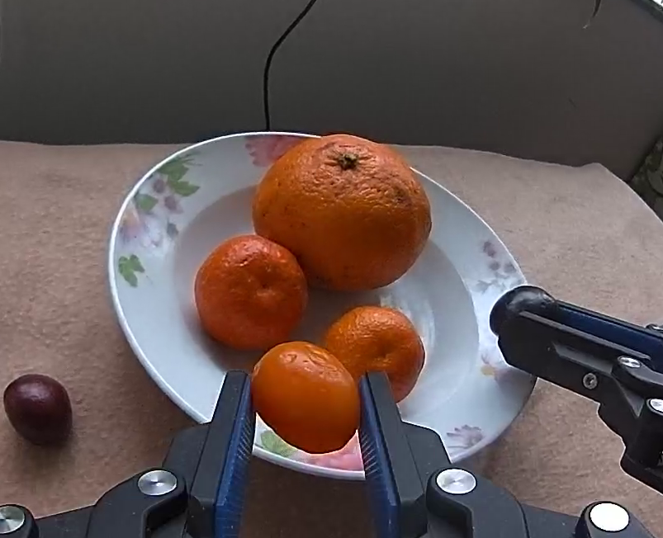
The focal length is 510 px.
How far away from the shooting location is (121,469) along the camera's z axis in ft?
0.478

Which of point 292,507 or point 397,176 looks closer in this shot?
point 292,507

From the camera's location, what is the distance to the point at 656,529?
0.177 metres

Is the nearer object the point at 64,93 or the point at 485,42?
the point at 64,93

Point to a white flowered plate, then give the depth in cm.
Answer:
(152, 236), 18.8 cm

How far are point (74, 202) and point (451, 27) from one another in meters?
0.383

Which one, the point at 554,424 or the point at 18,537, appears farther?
the point at 554,424

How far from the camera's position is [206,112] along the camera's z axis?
0.410m

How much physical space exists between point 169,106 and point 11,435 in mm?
319

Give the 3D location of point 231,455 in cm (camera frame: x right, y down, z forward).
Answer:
(-1.8, 3.4, 8.6)

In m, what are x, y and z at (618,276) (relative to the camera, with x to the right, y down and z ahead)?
(0.204, 0.006, 0.321)

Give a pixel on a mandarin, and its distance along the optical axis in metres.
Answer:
(306, 397), 0.106 metres

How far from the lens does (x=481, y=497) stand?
73mm

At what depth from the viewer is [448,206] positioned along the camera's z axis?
25.5 cm

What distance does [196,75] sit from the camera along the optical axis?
0.382 meters

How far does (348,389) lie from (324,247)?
3.35 inches

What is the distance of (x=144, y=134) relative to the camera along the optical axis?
40.2 cm

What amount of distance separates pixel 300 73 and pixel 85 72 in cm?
18.3

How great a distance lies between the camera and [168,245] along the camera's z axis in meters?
0.193
